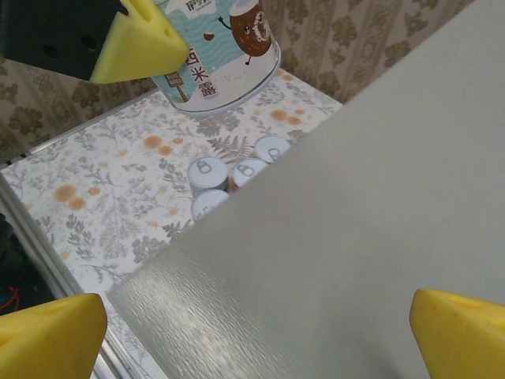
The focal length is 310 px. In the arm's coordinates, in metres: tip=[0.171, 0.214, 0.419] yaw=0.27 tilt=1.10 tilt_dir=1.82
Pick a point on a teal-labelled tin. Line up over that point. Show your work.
Teal-labelled tin: pixel (233, 59)
Going straight down, the gripper lands at: (253, 345)
Gap right in the picture ≈ -0.010 m
Gap up in the picture ≈ 0.110 m
Picture right, in the arm's axes = (cos(yaw), sin(yaw)) = (cos(0.27), sin(0.27)) = (0.964, 0.267)
Picture up, in the arm's axes = (-sin(yaw), cos(yaw)) = (-0.267, 0.964)
Move = gap right × picture right + gap up × picture up = -0.010 × (0.964, 0.267) + 0.110 × (-0.267, 0.964) = (-0.039, 0.103) m
Goal = tip + move = (0.171, 0.214) + (-0.039, 0.103) = (0.132, 0.317) m
Distance to move = √((-0.039)² + 0.103²) = 0.110 m
Already lined up (within 0.02 m)? 0.110 ≥ 0.02, so no
